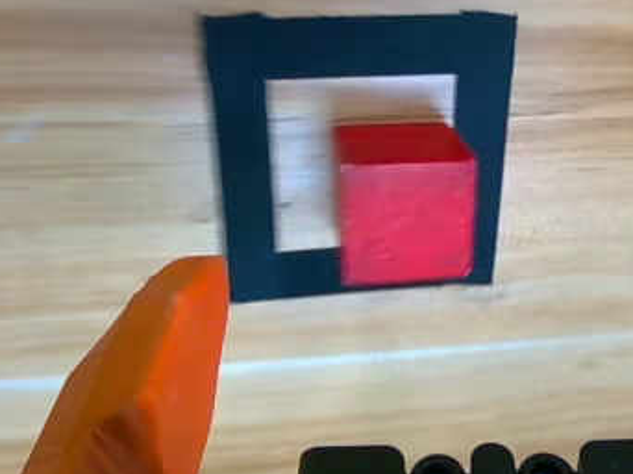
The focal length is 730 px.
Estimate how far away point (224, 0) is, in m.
0.22
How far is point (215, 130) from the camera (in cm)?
24.1
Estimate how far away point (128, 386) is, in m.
0.11
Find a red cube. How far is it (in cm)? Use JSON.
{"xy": [406, 174], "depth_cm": 20.7}
